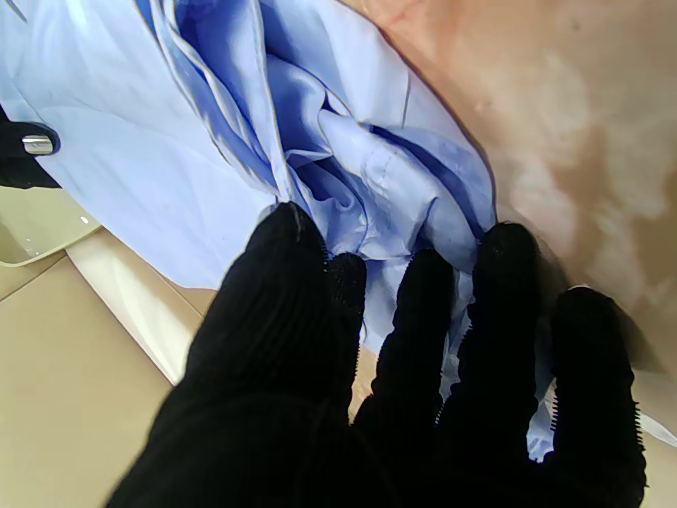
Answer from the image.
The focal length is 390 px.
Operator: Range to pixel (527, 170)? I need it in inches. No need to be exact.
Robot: Approximately 4 inches.
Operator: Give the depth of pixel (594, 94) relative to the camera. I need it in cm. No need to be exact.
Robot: Approximately 8 centimeters.
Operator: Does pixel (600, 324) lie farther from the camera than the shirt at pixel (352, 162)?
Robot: No.
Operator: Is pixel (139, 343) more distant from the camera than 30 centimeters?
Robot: Yes.
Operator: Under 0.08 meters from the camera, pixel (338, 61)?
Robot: No.
